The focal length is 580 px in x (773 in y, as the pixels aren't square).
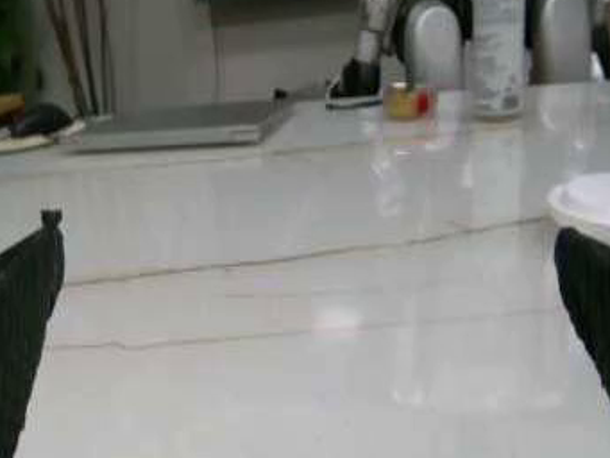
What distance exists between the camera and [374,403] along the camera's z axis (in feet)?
0.936

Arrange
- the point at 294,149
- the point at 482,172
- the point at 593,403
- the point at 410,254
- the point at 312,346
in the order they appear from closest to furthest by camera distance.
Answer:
1. the point at 593,403
2. the point at 312,346
3. the point at 410,254
4. the point at 482,172
5. the point at 294,149

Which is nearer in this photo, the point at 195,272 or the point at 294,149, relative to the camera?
the point at 195,272

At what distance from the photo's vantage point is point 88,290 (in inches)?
16.44

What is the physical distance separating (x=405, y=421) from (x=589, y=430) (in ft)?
0.251

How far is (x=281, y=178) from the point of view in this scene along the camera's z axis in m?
0.610

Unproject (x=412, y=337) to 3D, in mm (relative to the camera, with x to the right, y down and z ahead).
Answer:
(59, 46, 332)

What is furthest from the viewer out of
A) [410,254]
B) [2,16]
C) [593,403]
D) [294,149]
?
[2,16]

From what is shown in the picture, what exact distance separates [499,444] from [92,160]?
2.179 feet

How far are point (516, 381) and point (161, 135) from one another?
58.6 centimetres

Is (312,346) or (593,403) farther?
(312,346)

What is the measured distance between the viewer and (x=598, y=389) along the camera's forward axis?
280 millimetres

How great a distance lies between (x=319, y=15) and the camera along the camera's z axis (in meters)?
2.514

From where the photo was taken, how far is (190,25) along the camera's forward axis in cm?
266.5

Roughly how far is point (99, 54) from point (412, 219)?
2.592 metres

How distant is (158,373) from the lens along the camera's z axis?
32.2cm

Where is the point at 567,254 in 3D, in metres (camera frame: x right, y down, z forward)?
(0.054, 0.004, 0.126)

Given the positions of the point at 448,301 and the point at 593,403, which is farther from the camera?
the point at 448,301

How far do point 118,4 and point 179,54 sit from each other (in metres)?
0.358

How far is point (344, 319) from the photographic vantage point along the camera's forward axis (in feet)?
1.160

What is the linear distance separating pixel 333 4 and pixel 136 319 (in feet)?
7.399

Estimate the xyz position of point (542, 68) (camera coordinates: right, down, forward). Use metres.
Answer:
(0.411, -0.210, 1.054)

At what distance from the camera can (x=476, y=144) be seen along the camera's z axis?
650 millimetres
